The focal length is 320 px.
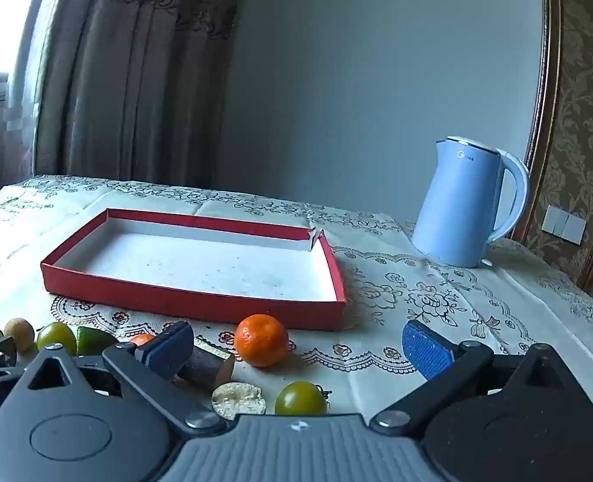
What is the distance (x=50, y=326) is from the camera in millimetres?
189

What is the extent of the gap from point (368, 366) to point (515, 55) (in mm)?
1172

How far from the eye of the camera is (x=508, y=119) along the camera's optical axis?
35.37 inches

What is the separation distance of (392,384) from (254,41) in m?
1.380

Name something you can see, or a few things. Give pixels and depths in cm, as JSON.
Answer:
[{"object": "mandarin", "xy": [262, 340], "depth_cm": 23.9}, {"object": "round green fruit", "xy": [301, 398], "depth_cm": 19.2}, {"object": "red box", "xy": [188, 300], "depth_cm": 27.6}, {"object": "cut half fruit", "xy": [238, 399], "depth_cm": 18.0}, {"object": "light blue kettle", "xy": [466, 204], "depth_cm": 52.4}]

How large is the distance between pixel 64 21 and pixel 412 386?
1027 millimetres

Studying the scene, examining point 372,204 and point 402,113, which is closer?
point 402,113

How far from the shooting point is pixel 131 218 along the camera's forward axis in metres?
0.426

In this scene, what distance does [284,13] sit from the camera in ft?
3.671

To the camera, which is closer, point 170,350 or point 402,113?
point 170,350

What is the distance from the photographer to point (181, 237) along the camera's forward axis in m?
0.440

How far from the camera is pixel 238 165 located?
4.481 feet

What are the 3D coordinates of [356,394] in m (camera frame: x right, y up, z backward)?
(0.048, -0.123, -0.237)

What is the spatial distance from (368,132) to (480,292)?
2.760ft

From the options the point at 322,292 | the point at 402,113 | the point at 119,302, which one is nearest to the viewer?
the point at 119,302

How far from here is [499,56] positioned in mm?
838

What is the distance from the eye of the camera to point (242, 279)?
14.79 inches

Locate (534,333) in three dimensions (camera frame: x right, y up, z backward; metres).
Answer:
(0.341, -0.131, -0.359)
